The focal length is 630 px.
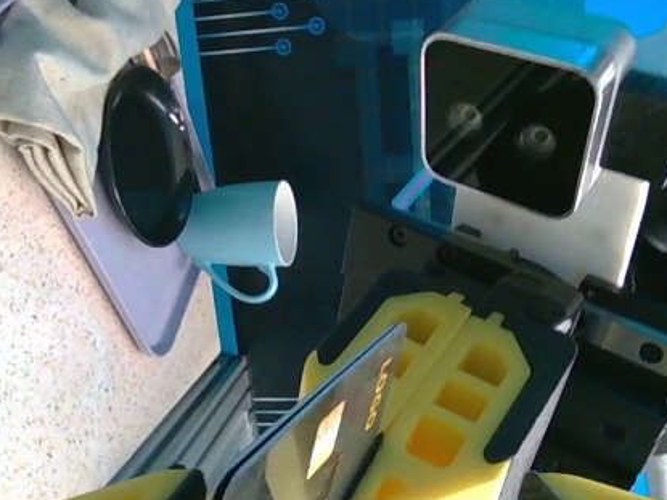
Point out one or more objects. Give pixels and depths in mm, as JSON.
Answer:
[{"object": "black dish", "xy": [145, 153], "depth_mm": 531}, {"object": "pale cup", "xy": [240, 229], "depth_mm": 585}, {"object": "folded cloth", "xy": [66, 63], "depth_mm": 385}, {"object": "grey tray", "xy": [137, 286], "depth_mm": 531}]

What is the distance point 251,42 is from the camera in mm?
704

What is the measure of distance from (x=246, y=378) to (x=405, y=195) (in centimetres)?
30.9

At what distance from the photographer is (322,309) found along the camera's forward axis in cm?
76.6

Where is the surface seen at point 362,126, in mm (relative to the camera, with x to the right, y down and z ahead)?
(33, -138, 704)

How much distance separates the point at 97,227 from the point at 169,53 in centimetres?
18.5

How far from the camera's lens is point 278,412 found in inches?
32.02

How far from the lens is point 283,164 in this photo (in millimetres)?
731

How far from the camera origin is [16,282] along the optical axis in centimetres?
39.6

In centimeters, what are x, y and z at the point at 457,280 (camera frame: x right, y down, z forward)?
(3.3, 0.8, 16.7)

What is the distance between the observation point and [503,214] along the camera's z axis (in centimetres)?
17.7

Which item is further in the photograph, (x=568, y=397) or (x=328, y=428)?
(x=568, y=397)

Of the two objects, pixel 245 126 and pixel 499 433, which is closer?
pixel 499 433

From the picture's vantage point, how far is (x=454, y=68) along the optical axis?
144 millimetres

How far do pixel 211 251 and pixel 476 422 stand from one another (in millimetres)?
497

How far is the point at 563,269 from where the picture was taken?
177 mm

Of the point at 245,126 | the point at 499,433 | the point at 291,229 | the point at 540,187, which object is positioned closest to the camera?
the point at 499,433

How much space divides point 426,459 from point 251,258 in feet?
1.575
